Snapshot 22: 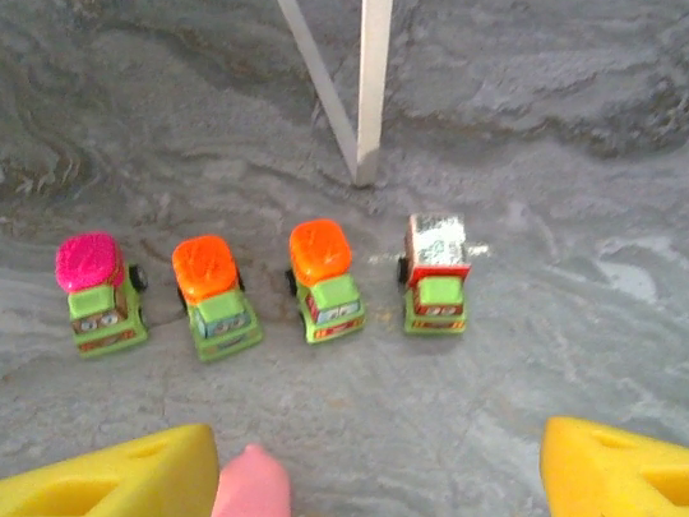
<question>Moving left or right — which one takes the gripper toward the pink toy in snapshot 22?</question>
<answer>left</answer>
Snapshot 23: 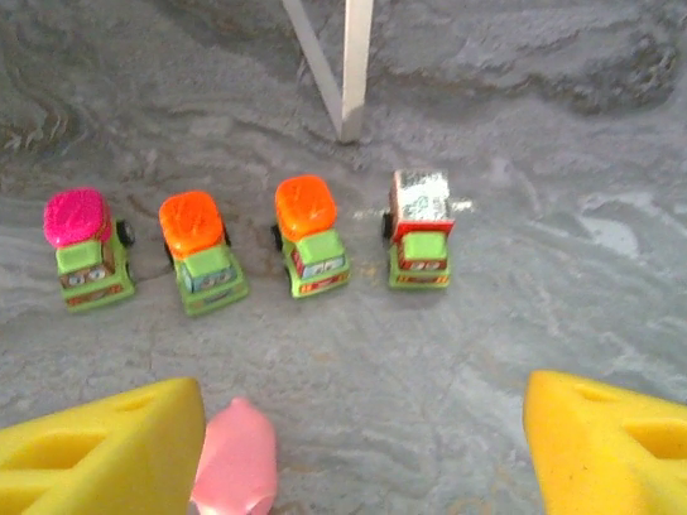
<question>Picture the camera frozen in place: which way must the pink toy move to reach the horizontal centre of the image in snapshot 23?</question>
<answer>right</answer>
